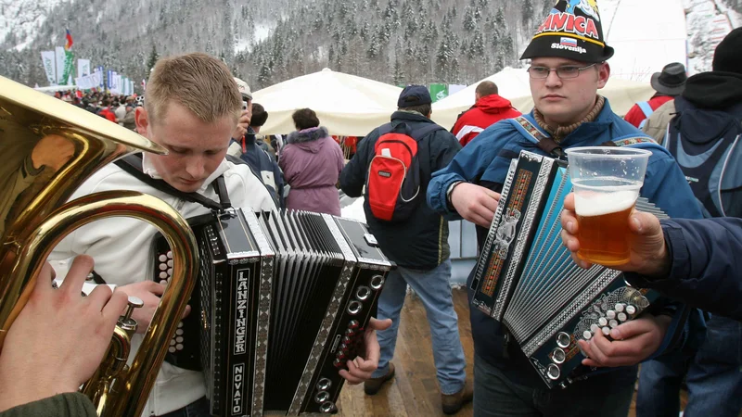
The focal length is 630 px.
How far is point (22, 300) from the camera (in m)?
0.85
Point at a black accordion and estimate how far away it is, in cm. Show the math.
Location: (547, 273)
Edge pixels: (514, 160), (579, 377)
Size in pixels = sqrt((579 - 514)^2 + (377 - 160)^2) = 227 px
True size ≈ 44.1 cm
Distance = focal length * true size / size in pixels = 630 * 44.1 / 227 = 122.4 cm
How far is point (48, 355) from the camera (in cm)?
84.6
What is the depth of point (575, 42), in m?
1.32
